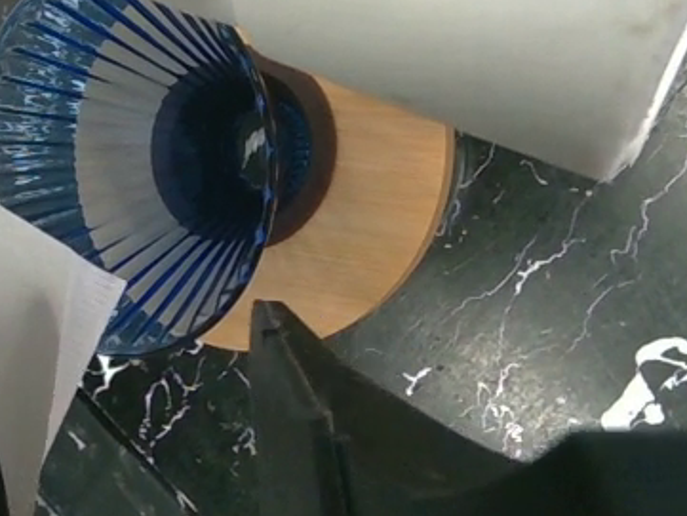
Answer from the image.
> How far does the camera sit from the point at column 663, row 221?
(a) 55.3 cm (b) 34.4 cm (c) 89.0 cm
(b)
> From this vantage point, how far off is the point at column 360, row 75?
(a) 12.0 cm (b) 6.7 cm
(b)
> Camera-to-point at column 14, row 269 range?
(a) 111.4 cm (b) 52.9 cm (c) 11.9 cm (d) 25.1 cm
(c)
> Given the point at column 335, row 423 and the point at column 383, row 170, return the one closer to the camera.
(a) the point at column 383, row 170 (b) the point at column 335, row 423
(b)
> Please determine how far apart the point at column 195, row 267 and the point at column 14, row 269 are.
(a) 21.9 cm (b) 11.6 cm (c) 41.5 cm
(b)
